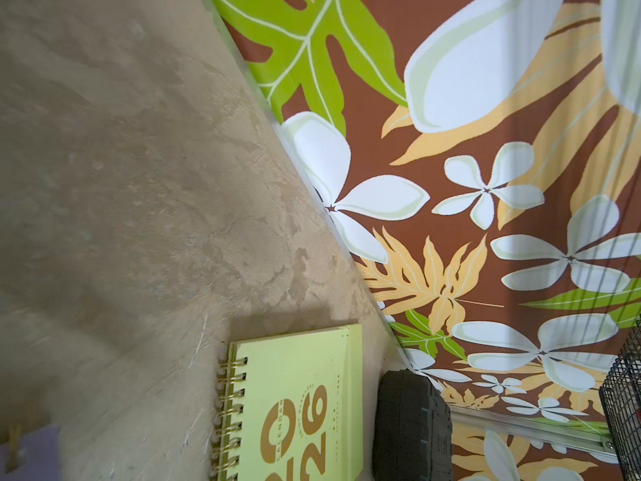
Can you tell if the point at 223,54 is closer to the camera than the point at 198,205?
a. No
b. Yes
a

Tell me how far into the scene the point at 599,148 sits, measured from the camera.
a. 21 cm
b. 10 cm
a

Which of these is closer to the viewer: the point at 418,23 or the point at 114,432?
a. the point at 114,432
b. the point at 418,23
a

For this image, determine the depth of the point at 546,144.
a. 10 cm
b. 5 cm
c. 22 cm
c

